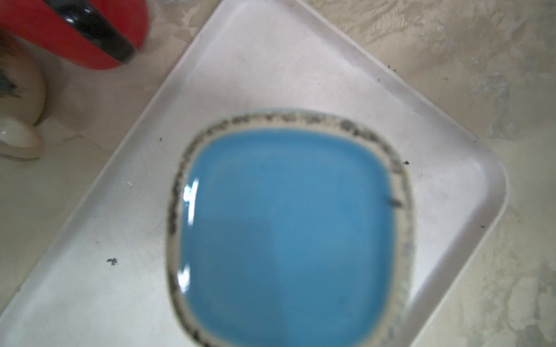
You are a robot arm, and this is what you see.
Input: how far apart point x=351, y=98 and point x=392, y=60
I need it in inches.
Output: About 2.0 inches
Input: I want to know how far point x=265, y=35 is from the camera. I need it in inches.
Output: About 6.5 inches
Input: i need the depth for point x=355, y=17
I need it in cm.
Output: About 16.8 centimetres
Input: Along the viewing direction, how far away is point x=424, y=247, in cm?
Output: About 16.1 centimetres
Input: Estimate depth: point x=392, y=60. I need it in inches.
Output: About 6.6 inches
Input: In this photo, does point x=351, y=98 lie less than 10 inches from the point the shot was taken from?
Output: Yes
